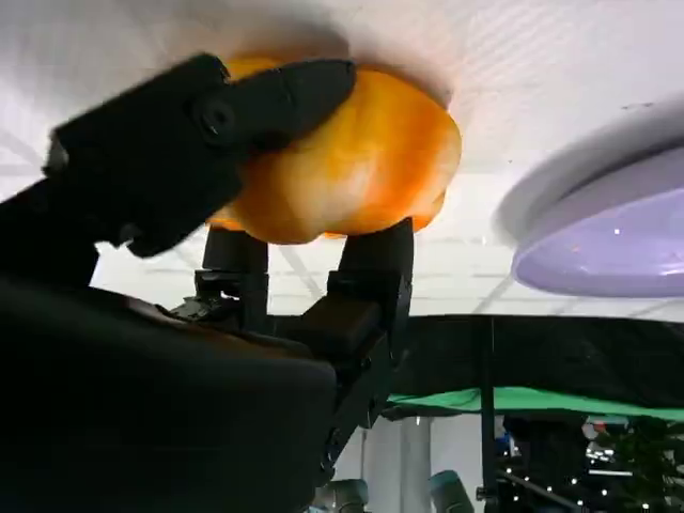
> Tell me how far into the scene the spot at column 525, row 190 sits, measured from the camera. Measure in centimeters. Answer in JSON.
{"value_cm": 19.5}
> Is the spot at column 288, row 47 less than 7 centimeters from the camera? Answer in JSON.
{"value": false}
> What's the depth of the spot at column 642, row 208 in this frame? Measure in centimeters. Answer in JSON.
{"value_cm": 20.8}
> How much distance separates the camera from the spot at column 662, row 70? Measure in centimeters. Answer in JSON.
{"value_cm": 12.0}
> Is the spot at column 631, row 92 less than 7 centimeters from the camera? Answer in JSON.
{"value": false}
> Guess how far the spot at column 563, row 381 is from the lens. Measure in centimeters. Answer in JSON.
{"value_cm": 75.3}
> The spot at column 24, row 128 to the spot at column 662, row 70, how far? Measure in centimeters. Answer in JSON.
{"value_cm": 21.8}
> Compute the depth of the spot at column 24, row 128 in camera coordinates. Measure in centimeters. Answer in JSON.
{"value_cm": 15.9}
